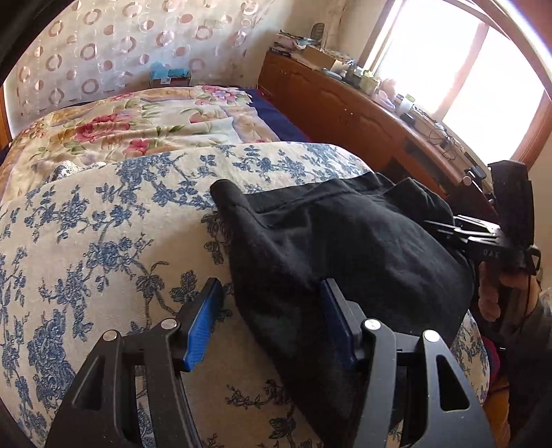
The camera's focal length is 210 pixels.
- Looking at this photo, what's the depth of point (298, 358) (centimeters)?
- 10.1 cm
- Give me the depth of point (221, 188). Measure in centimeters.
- 15.4 cm
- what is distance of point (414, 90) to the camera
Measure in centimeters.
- 100.2 cm
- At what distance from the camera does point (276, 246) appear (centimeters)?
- 13.5 cm
